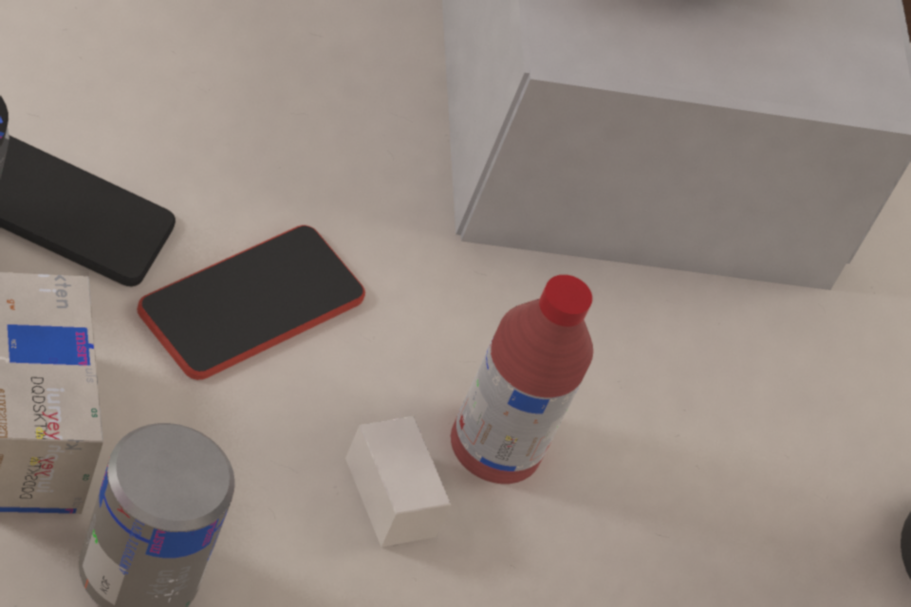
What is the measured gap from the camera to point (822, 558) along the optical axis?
76.24 inches

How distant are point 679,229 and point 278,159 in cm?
27.6

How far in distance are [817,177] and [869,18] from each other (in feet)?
0.388

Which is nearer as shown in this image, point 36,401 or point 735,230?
point 36,401

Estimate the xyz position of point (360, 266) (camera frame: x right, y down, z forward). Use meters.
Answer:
(-0.063, -0.024, 1.982)

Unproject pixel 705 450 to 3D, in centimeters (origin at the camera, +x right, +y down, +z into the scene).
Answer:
(16.5, 9.7, 196.5)

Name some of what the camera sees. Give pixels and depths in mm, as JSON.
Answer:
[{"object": "can", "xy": [156, 518], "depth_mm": 1688}, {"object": "phone", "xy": [250, 302], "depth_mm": 1929}]

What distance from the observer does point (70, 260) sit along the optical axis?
191.9cm

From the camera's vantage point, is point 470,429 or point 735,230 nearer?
point 470,429

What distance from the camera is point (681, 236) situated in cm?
202.6

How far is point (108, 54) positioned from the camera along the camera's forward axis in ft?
6.683

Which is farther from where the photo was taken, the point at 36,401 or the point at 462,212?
the point at 462,212

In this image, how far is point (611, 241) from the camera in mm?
2027

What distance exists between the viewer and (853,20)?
78.91 inches

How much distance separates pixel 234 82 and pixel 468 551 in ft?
1.292

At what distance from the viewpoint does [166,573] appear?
5.663ft

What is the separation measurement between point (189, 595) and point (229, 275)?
0.257 m

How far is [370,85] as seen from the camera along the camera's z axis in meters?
2.084
